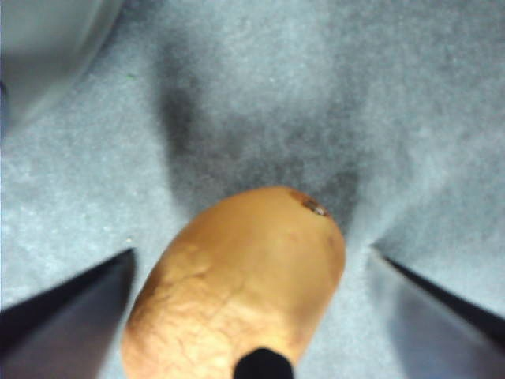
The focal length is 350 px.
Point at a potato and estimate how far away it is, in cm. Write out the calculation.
Location: (237, 276)
Edges: (160, 258), (313, 334)
Span in the image = √((313 − 160)² + (334 − 258)²) = 171 px
Physical span ≈ 5.5 cm
Distance = focal length × physical span / span in the image = 350 × 5.5 / 171 = 11.3 cm
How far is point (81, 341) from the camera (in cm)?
9.4
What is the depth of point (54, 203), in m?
0.177
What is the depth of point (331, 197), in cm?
13.5
